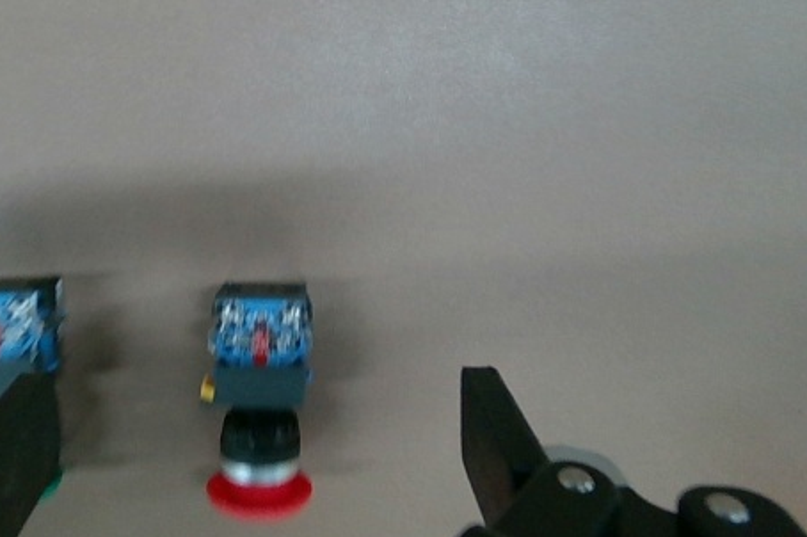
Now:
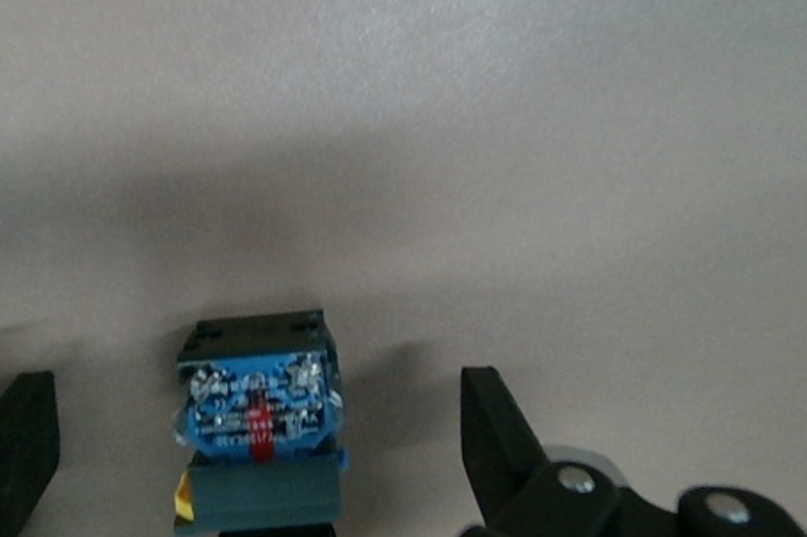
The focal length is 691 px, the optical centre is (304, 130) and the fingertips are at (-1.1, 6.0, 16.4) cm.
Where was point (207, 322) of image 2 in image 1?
[232, 281]
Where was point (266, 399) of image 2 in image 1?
[266, 328]
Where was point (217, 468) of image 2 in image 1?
[231, 369]
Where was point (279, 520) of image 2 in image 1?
[266, 404]
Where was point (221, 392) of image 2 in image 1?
[239, 321]
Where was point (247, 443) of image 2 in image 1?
[251, 354]
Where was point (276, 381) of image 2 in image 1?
[273, 318]
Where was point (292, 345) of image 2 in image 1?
[285, 298]
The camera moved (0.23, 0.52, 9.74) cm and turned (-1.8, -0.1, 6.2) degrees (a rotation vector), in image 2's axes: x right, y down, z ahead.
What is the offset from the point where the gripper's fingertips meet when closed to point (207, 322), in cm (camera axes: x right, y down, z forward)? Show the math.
In image 1: (232, 281)
Lens distortion: small
Corrected for the turn = (232, 281) rotated by (1.8, 0.1, -6.2) degrees = (249, 265)
Disparity in y = 265 - 322 = -57 px
Pixels from centre = 265 - 130 = 135 px
Depth = (focal length * move down - pixels from centre * move ahead) / disparity = (691 * 0.52 - 135 * 9.74) / (-57) = (359.32 - 1314.9) / (-57) = -955.58 / (-57) = 16.8 cm
Right of the camera = (x - centre x) * depth / focal length = (207 - 304) * 16.8 / 691 = -2.4 cm
Down from the camera = (y - centre y) * depth / focal length = (322 - 130) * 16.8 / 691 = 4.7 cm
From the fingertips = (right, down, depth) - fingertips = (-2.4, 4.7, 16.8) - (-1.1, 6.0, 16.4) = (-1.3, -1.3, 0.4) cm
Is that point where the fingertips would close? maybe
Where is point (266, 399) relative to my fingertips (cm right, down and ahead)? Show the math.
In image 1: (266, 328)
Lens distortion: small
Corrected for the turn = (266, 328) rotated by (1.8, 0.1, -6.2) degrees = (288, 308)
Disparity in y = 308 - 399 = -91 px
Pixels from centre = 308 - 130 = 178 px
Depth = (focal length * move down - pixels from centre * move ahead) / disparity = (691 * 0.52 - 178 * 9.74) / (-91) = (359.32 - 1733.72) / (-91) = -1374.4 / (-91) = 15.1 cm
Right of the camera = (x - centre x) * depth / focal length = (266 - 304) * 15.1 / 691 = -0.8 cm
Down from the camera = (y - centre y) * depth / focal length = (399 - 130) * 15.1 / 691 = 5.9 cm
From the fingertips = (right, down, depth) - fingertips = (-0.8, 5.9, 15.1) - (-1.1, 6.0, 16.4) = (0.3, -0.1, -1.3) cm
Is that point where the fingertips would close? yes
